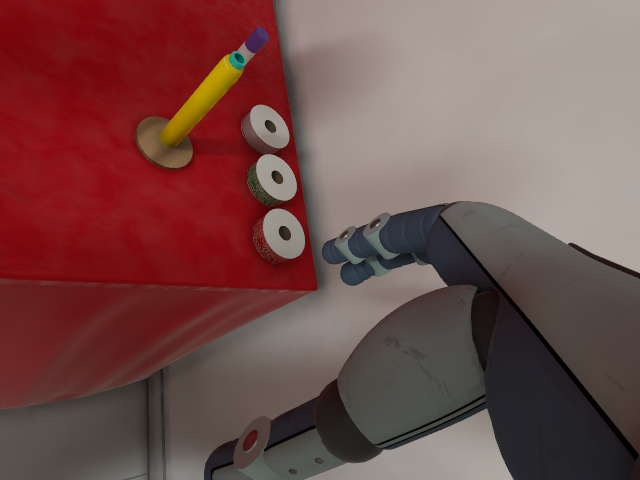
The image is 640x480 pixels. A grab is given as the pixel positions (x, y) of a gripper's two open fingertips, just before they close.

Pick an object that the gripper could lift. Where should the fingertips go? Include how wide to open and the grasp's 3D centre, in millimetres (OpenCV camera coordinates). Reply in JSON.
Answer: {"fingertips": [[208, 58], [240, 90]], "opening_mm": 47, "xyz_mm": [-109, -190, 456]}

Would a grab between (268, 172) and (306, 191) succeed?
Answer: No

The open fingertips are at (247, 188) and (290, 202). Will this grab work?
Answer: Yes

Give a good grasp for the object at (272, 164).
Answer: [[246, 172], [288, 201]]

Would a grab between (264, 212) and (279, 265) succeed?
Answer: Yes

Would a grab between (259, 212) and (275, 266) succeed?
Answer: Yes

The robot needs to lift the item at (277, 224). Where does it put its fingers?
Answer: [[266, 212], [287, 263]]

